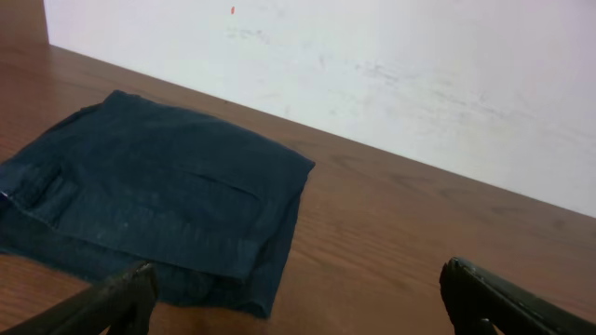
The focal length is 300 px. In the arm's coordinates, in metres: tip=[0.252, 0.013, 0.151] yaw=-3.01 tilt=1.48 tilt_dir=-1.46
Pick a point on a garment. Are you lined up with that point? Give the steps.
Garment: at (145, 181)
Where the gripper would land if lowered vertically: below the picture
Offset right in the picture: about -0.113 m
Offset up in the picture: about 0.169 m
Picture right, in the arm's axes = (cos(yaw), sin(yaw)) = (cos(-3.01), sin(-3.01)) = (-0.991, -0.131)
Picture up, in the arm's axes = (-sin(yaw), cos(yaw)) = (0.131, -0.991)
Move = offset right * picture right + offset up * picture up = -0.113 * (-0.991, -0.131) + 0.169 * (0.131, -0.991) = (0.134, -0.153) m
Target = tip + move = (0.252, 0.013) + (0.134, -0.153) = (0.386, -0.140) m
Distance to move = sqrt(0.134^2 + (-0.153)^2) = 0.203 m
Lined up (within 0.02 m)? 0.203 >= 0.02, so no
